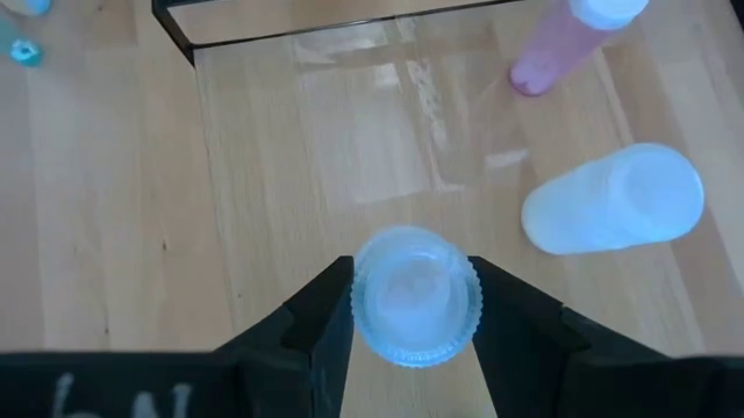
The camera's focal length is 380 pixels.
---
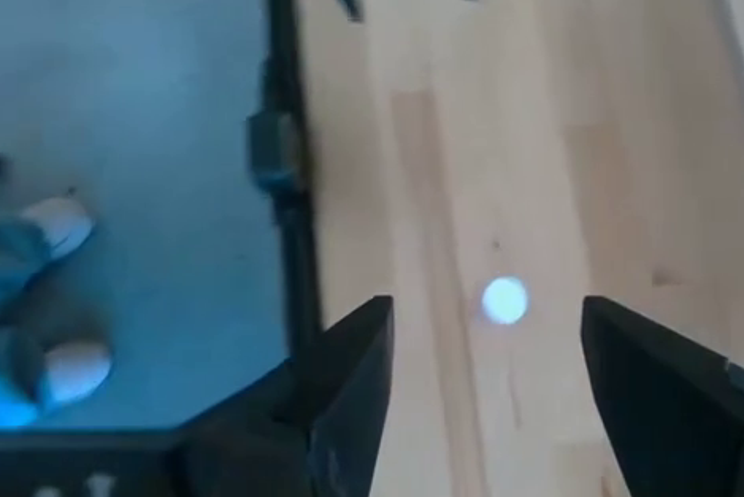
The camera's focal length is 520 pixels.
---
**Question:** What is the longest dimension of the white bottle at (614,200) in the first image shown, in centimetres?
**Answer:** 6.4

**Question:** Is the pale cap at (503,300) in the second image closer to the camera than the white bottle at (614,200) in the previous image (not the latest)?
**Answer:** no

